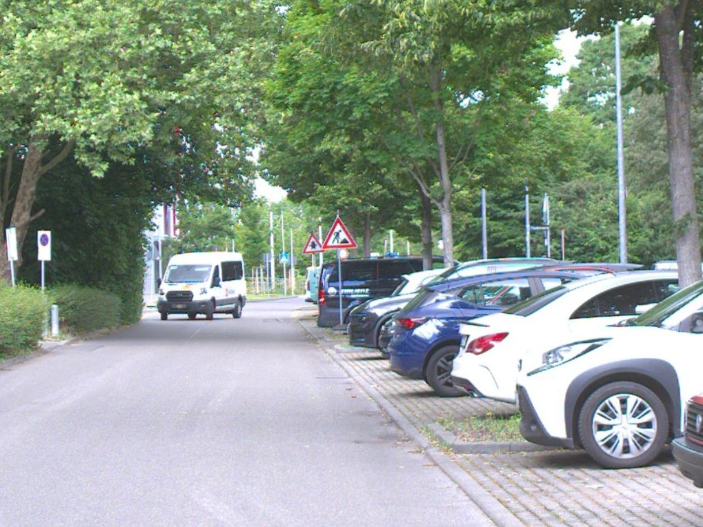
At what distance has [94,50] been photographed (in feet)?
175

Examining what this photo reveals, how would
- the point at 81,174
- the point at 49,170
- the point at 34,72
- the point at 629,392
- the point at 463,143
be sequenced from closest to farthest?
the point at 629,392 < the point at 463,143 < the point at 34,72 < the point at 49,170 < the point at 81,174

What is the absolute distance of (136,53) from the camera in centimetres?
5346

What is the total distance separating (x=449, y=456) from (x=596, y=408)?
2.92m

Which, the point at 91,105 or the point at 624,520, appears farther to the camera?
the point at 91,105

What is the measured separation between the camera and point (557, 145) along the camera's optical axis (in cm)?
5503

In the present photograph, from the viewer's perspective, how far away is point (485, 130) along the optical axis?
46787mm

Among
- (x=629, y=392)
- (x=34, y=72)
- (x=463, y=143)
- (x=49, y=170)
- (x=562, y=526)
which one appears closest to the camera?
(x=562, y=526)

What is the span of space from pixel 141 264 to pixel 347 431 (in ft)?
147

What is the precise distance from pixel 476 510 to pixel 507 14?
7388mm

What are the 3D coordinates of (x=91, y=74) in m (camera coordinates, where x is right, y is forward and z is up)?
(-5.84, 52.93, 4.20)

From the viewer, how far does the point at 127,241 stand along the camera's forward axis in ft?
222

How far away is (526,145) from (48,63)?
11.0 meters

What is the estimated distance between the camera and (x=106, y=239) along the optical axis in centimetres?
6981

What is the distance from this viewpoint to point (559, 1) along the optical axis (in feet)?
64.3

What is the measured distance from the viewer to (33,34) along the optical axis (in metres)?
52.9

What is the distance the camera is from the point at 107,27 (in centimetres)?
5411

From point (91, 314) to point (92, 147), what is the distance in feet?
21.0

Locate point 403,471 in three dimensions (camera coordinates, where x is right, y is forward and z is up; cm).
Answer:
(41, 1878, -164)

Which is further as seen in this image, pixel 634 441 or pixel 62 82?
pixel 62 82

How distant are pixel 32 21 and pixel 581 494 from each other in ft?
126

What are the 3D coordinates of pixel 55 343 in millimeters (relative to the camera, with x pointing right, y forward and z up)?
(-5767, 45840, -1536)
